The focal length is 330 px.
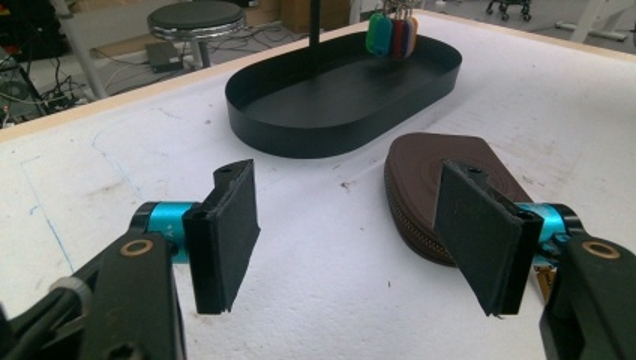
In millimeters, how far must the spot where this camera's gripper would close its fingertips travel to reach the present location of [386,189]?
124

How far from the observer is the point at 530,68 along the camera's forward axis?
0.430 m

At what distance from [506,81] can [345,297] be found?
0.358 m

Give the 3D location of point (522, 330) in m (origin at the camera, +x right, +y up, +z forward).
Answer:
(0.105, -0.077, 0.166)

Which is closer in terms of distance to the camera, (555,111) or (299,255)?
(299,255)

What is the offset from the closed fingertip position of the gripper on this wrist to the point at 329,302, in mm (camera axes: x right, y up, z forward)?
(-4, -59, 63)

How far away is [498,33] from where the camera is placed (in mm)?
546

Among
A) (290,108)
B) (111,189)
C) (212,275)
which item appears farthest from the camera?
(290,108)

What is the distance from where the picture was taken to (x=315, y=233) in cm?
21.3

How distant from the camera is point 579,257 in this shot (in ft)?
0.206

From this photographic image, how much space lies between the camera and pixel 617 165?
0.271 m

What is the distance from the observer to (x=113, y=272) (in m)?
0.061

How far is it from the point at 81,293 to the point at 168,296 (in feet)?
0.078

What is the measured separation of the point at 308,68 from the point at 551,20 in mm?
3371

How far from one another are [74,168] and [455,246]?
11.47 inches

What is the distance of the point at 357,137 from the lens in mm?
276

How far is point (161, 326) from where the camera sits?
5.0cm

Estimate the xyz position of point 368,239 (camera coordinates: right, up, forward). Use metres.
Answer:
(0.032, -0.038, 0.210)

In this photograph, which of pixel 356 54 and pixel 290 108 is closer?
pixel 290 108

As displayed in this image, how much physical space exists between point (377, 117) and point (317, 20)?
0.156m

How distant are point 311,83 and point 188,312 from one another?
0.286 m

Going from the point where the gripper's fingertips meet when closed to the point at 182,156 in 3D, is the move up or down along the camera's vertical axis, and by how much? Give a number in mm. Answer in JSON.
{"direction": "up", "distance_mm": 27}

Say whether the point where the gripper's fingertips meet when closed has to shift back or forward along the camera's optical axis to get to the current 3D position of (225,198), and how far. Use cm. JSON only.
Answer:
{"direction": "back", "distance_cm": 3.0}

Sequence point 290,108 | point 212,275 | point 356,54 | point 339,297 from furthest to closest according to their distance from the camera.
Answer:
point 356,54
point 290,108
point 339,297
point 212,275

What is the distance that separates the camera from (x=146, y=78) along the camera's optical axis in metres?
1.841

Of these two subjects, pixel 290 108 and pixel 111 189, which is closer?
pixel 111 189

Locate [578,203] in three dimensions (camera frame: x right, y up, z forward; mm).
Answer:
(191, -17, 237)
